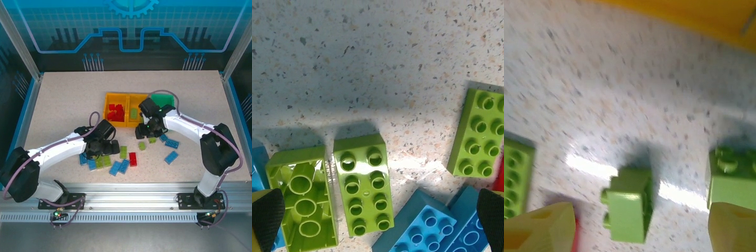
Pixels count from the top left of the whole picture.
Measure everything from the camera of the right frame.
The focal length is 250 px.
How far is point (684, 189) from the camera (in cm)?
15.6
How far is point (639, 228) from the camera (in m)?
0.13
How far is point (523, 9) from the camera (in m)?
0.15
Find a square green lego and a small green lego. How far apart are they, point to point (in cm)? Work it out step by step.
Square green lego: pixel (743, 180), depth ≈ 11.4 cm
Small green lego: pixel (628, 206), depth ≈ 13.1 cm
Gap in the image plane ≈ 5.6 cm
Depth gap = 13.1 − 11.4 = 1.7 cm
Straight-line distance = √(gap in the image plane² + depth gap²) = √(5.6² + 1.7²) = 5.9 cm
